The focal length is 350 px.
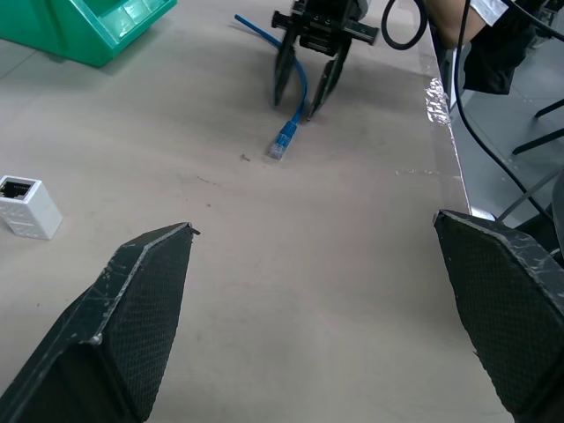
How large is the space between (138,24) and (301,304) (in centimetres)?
28.1

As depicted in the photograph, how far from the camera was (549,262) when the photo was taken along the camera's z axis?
0.066 meters

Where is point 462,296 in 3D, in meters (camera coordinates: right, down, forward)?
(0.045, 0.021, 0.086)

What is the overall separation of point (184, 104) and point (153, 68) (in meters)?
0.055

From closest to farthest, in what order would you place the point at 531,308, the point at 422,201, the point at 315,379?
1. the point at 531,308
2. the point at 315,379
3. the point at 422,201

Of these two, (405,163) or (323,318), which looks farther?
(405,163)

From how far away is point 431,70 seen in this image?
0.374m

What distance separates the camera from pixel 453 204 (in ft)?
0.821

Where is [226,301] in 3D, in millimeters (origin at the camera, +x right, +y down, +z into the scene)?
(-28, 46, 177)

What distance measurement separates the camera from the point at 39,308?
163mm

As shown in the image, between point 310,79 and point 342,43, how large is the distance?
49mm

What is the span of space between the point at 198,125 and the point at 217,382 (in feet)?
0.588

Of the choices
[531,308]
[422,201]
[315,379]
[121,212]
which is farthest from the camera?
[422,201]

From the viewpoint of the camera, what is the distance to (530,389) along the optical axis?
0.207 ft

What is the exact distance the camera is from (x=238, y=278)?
18.7 centimetres

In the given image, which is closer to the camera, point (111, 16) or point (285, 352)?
point (285, 352)

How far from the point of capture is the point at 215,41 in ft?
1.101

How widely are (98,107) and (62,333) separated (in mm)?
241

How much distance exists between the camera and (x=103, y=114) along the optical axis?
25.1 centimetres

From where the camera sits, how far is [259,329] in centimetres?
17.1

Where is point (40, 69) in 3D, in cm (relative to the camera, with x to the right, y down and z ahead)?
(-19.3, -11.4, 27.4)

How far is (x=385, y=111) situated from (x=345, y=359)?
0.738ft
